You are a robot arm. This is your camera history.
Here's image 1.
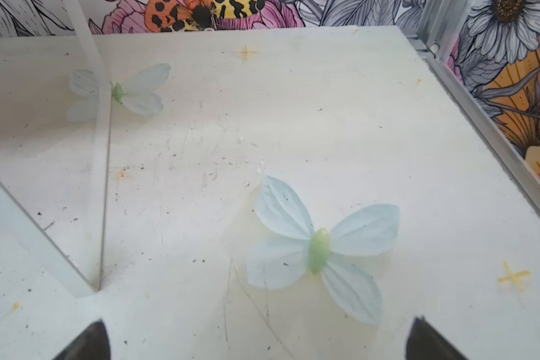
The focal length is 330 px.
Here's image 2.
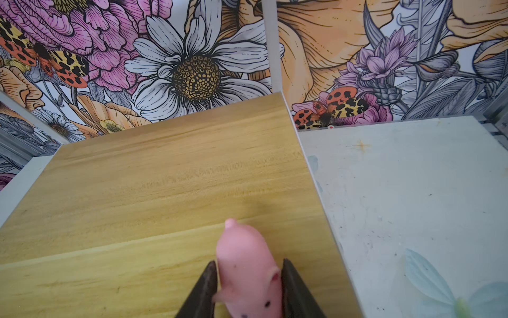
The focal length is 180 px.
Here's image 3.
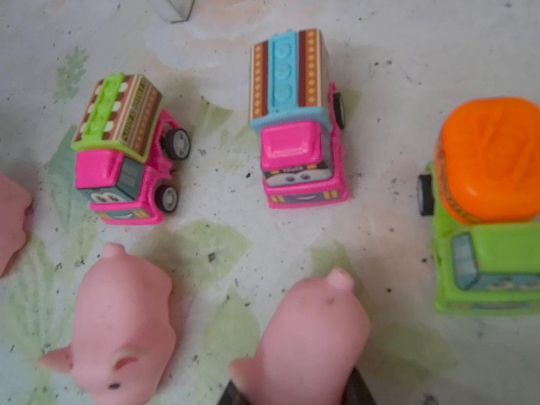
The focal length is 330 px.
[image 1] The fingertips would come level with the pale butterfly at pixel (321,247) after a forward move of 11.0 cm.
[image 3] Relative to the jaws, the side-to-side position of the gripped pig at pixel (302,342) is 0.3 cm to the right.
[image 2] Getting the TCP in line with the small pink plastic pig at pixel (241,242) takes 0.3 cm to the left and 1.9 cm up.
